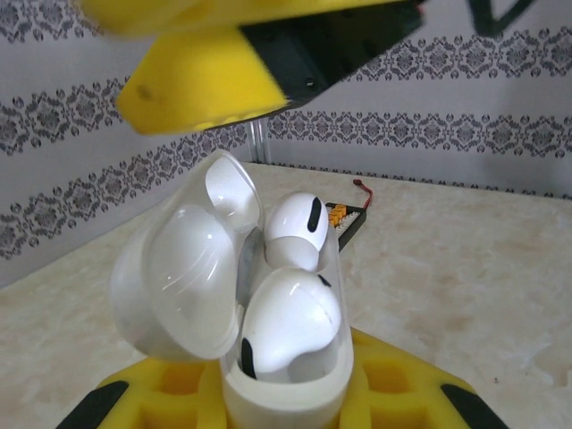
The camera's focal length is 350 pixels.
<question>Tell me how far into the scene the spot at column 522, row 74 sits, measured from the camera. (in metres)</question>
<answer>0.569 metres</answer>
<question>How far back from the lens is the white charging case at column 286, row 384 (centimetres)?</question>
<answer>5.0 centimetres</answer>
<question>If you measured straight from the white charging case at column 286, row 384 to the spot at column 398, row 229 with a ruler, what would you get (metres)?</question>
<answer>0.498 metres</answer>
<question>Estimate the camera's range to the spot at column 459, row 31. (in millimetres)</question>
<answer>588 millimetres</answer>
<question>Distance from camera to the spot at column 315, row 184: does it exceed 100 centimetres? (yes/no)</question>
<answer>No</answer>
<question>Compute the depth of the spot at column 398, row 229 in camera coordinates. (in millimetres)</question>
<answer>517 millimetres</answer>
